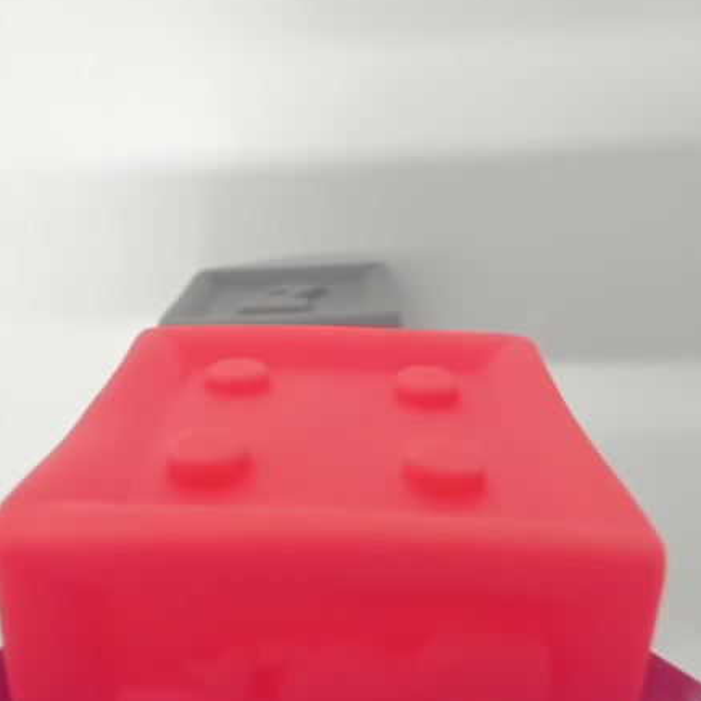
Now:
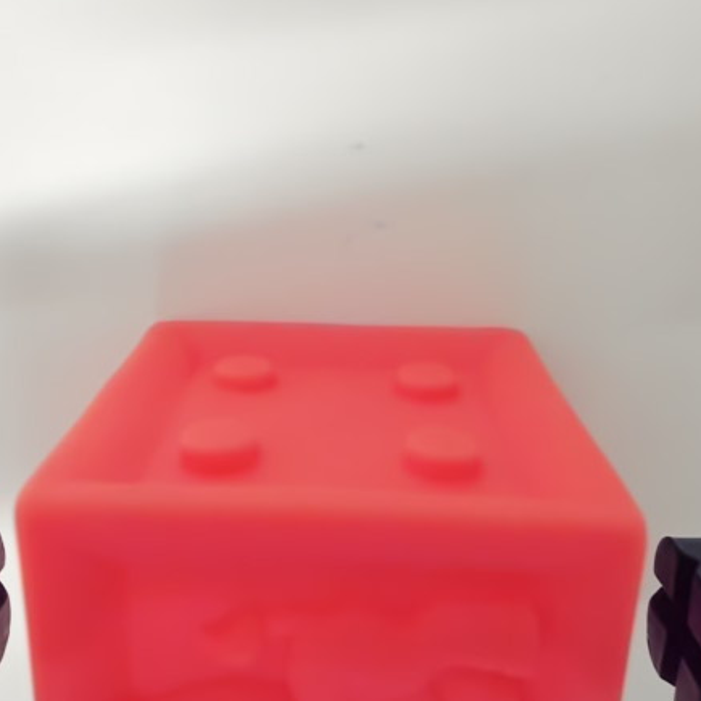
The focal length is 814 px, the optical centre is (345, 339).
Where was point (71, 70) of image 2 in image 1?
out of view
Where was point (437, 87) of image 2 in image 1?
out of view
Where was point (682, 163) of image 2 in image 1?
out of view
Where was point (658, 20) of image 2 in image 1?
out of view
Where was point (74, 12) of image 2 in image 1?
out of view
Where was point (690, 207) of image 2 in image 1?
out of view
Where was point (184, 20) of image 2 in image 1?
out of view
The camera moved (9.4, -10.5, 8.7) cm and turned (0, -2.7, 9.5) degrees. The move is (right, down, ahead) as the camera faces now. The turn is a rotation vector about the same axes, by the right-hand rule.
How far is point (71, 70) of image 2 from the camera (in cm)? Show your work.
Same point in image 1: out of view, so can't triangulate
Depth by eye ~ 10.9 cm
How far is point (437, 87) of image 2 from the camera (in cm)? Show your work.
Same point in image 1: out of view, so can't triangulate
Depth by eye ~ 11.0 cm
